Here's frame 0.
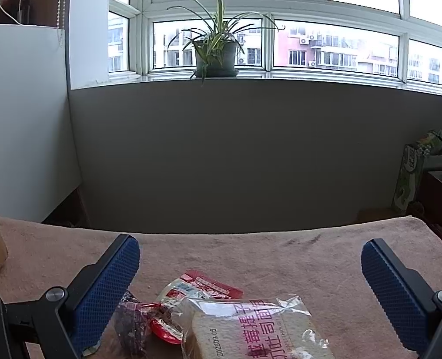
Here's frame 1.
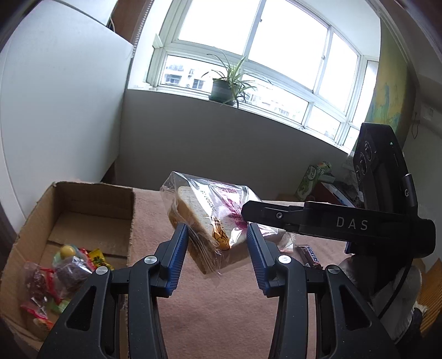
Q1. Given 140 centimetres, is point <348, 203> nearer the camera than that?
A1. yes

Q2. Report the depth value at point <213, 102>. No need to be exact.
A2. 70 centimetres

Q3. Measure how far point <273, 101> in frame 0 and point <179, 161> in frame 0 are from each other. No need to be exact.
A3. 33 centimetres

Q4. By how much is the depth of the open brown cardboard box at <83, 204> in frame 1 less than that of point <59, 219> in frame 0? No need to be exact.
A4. 56 centimetres

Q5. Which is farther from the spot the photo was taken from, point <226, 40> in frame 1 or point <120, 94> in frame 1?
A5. point <226, 40> in frame 1

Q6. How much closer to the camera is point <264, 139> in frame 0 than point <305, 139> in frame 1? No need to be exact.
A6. 13 centimetres

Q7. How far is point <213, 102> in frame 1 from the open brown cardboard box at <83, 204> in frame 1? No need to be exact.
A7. 65 centimetres

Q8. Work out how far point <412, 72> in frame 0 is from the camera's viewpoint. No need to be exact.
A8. 131 centimetres

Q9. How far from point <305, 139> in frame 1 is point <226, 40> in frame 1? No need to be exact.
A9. 111 centimetres

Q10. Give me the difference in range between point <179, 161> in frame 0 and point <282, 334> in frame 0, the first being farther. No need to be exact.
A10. 62 centimetres

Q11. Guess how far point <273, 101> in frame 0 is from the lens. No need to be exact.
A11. 72 centimetres

